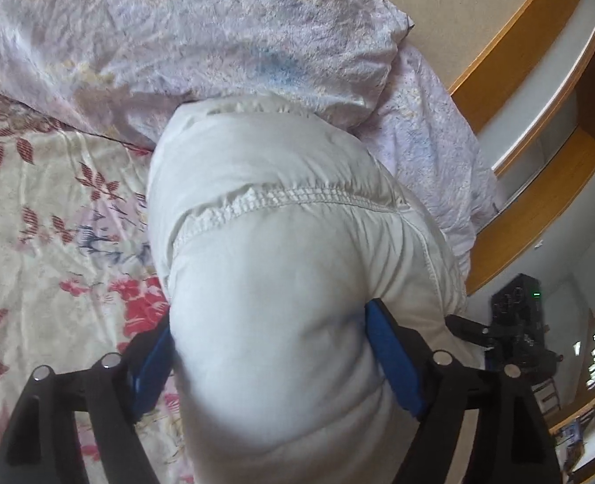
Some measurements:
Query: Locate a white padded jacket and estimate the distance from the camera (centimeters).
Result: (278, 257), 10.0 cm
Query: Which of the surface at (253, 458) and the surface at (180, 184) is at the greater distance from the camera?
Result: surface at (180, 184)
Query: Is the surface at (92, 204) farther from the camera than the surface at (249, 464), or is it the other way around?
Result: surface at (92, 204)
